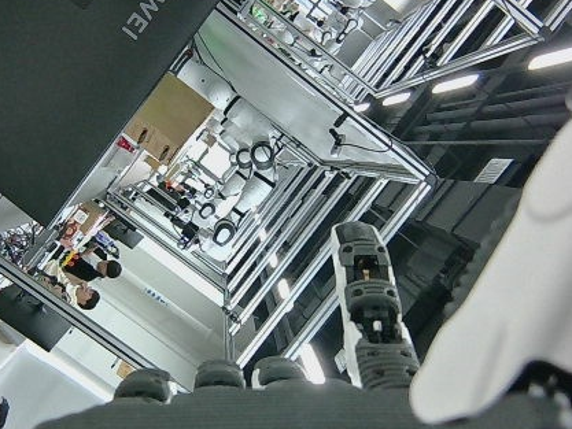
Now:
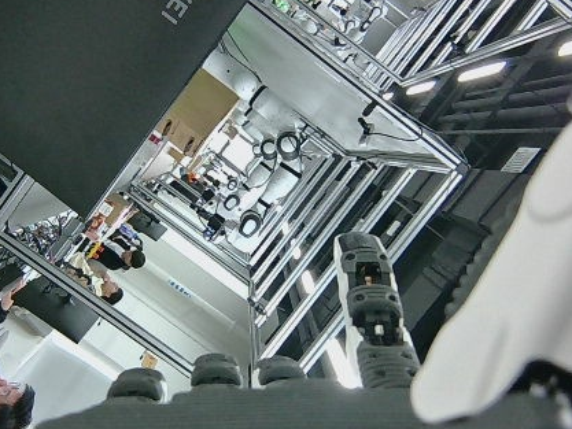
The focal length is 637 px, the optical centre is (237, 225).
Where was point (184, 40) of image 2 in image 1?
[145, 54]
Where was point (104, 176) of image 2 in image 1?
[65, 186]
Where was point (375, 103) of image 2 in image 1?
[346, 114]
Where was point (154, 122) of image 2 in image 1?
[114, 134]
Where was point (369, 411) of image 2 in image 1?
on the gripper
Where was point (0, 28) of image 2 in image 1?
out of view
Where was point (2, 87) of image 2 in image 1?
out of view
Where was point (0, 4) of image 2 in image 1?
out of view
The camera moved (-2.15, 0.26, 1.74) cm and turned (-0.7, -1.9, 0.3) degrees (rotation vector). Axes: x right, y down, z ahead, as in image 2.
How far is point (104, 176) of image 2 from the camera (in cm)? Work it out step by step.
Match in image 1: (65, 186)
Lens distortion: small
Corrected for the turn = (65, 186) rotated by (0.7, 1.9, -0.3) degrees = (87, 179)
Parallax in x = 87 - 104 = -17 px
Pixels from centre = 87 - 237 = -150 px
Depth = (focal length × move right - pixels from centre × move ahead) / parallax = (637 × (-2.15) - (-150) × 1.74) / (-17) = (-1369.55 - (-261)) / (-17) = -1108.55 / (-17) = 65.2 cm
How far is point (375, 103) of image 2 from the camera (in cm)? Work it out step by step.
Match in image 1: (346, 114)
Lens distortion: small
Corrected for the turn = (346, 114) rotated by (0.7, 1.9, -0.3) degrees = (368, 105)
Parallax in x = 368 - 375 = -7 px, too small to triangulate
Depth ≈ 215.9 cm
